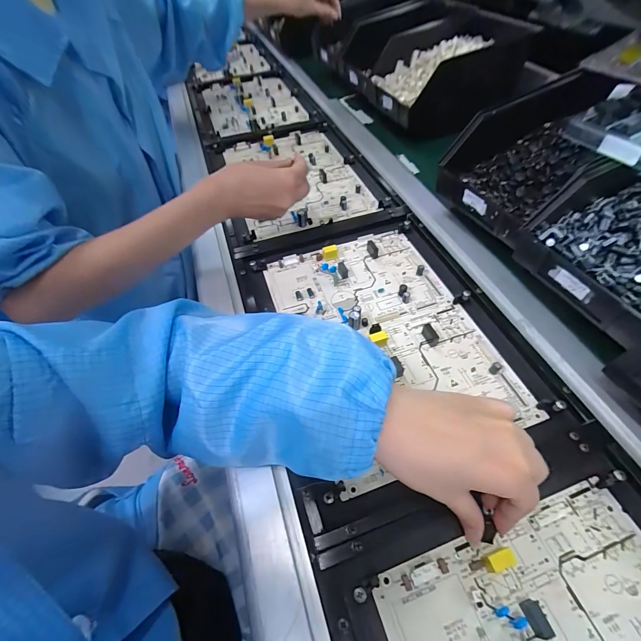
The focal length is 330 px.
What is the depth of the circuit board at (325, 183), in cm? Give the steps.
Endpoints: (248, 232), (377, 199)
True span ≈ 22.7 cm
Apparent span = sqrt((377 - 248)^2 + (232 - 199)^2) = 133 px
Depth = focal length * true span / apparent span = 330 * 22.7 / 133 = 56.3 cm
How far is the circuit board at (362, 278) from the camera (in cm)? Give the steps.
Endpoints: (275, 307), (429, 266)
True span ≈ 19.9 cm
Apparent span = sqrt((429 - 275)^2 + (307 - 266)^2) = 159 px
Depth = focal length * true span / apparent span = 330 * 19.9 / 159 = 41.3 cm
